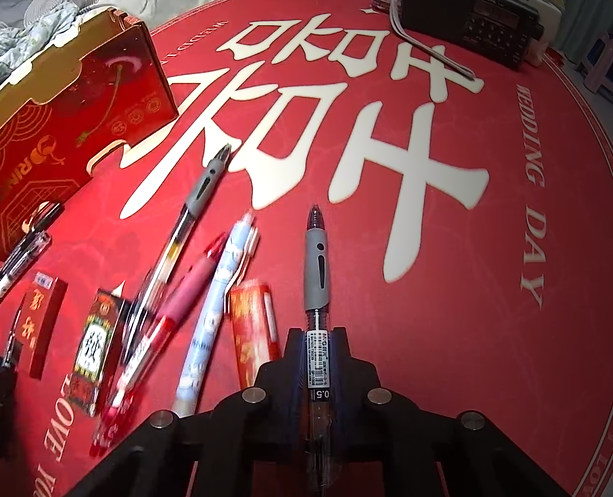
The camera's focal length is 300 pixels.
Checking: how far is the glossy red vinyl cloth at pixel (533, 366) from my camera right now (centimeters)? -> 11.1 cm
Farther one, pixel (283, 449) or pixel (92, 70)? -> pixel (92, 70)
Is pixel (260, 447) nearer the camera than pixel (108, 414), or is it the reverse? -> pixel (260, 447)
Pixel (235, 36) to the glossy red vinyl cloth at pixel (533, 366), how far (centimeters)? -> 40.5 cm
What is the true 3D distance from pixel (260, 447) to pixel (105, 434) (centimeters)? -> 10.2 cm
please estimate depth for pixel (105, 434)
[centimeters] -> 9.9 cm
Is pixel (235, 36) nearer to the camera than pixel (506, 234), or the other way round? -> pixel (506, 234)
